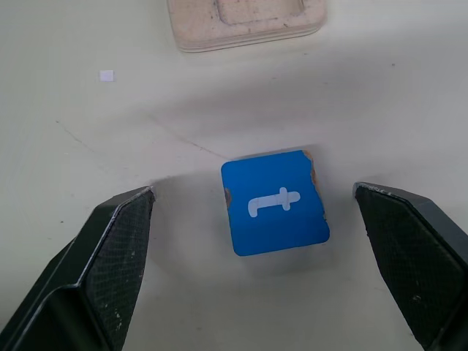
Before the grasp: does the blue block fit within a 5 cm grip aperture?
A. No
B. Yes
B.
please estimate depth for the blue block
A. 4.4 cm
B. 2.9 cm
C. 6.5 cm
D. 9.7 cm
D.
